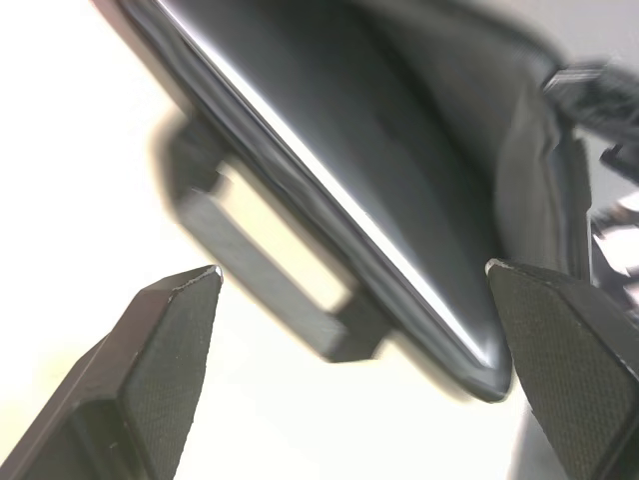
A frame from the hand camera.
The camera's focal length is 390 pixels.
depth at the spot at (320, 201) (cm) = 20
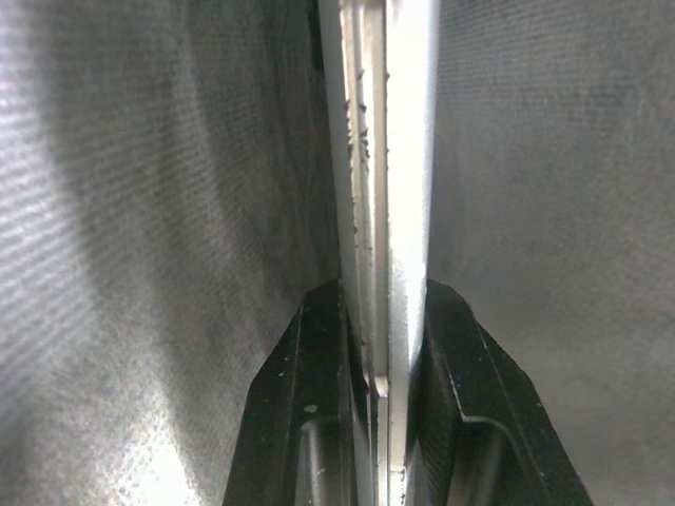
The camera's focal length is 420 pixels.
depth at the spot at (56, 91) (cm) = 6
